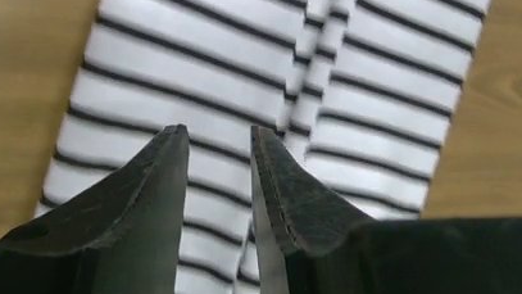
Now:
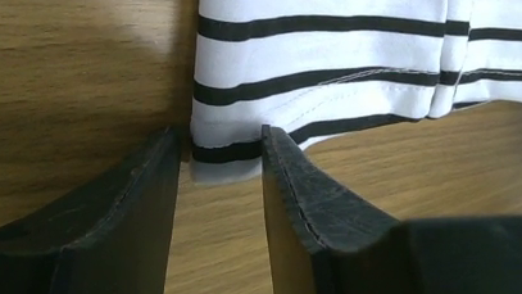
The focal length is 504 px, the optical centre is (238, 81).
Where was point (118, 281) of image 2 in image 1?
on the gripper
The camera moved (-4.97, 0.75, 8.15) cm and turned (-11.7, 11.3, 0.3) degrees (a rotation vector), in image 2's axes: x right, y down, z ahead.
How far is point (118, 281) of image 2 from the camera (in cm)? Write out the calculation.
In image 1: it moves with the camera, so can't triangulate
Estimated depth ≈ 7.2 cm
